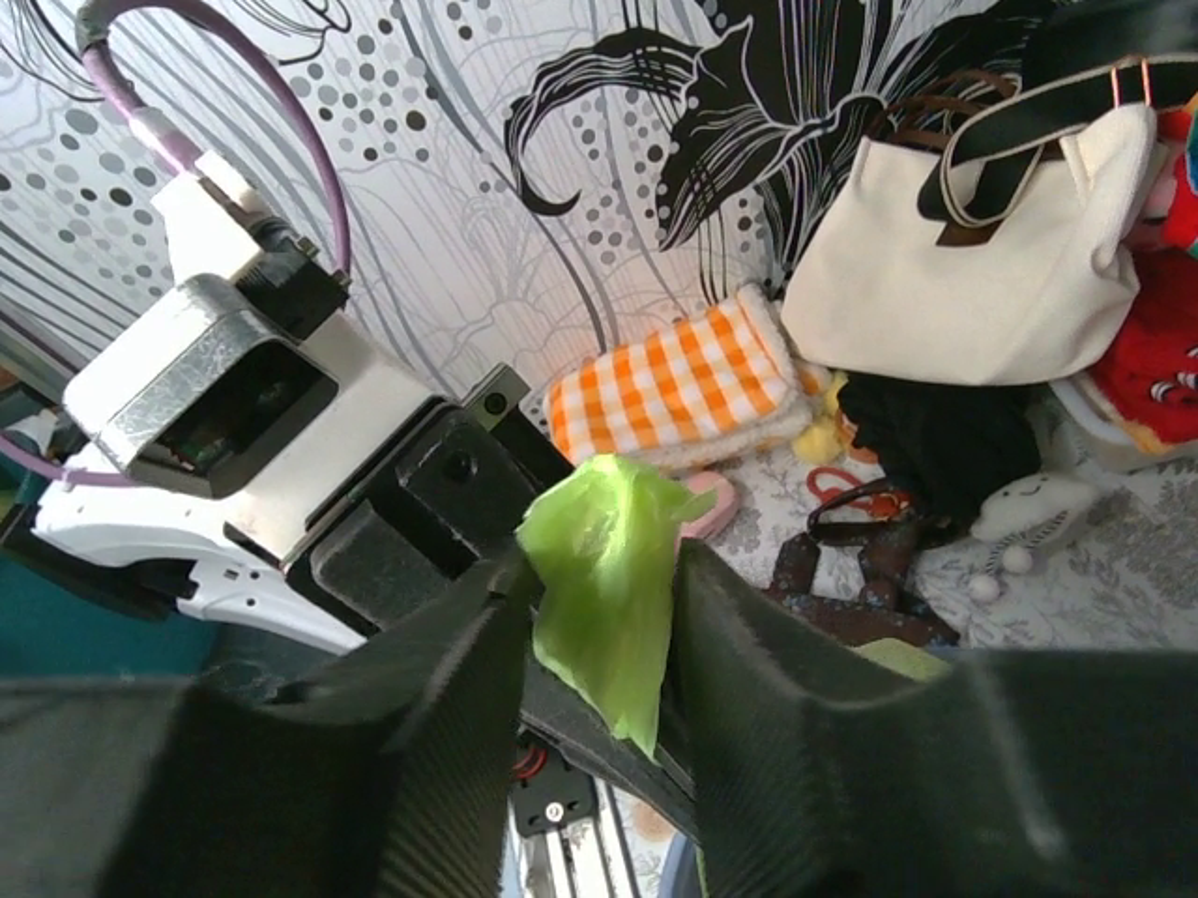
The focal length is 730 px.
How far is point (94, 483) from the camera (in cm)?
37.1
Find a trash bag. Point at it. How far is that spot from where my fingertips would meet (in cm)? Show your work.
Where the fingertips would meet: at (601, 549), depth: about 14.9 cm
Trash bag: at (596, 537), depth: about 13.9 cm
Ahead = object depth - fingertip depth = 13.9 - 14.9 = -1.0 cm
Right of the fingertips: about -0.1 cm
Down from the fingertips: about -0.3 cm
Straight-line distance = sqrt(ahead^2 + right^2 + down^2) = sqrt((-1.0)^2 + (-0.1)^2 + (-0.3)^2) = 1.0 cm
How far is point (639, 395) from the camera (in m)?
0.737
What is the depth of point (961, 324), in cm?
59.2
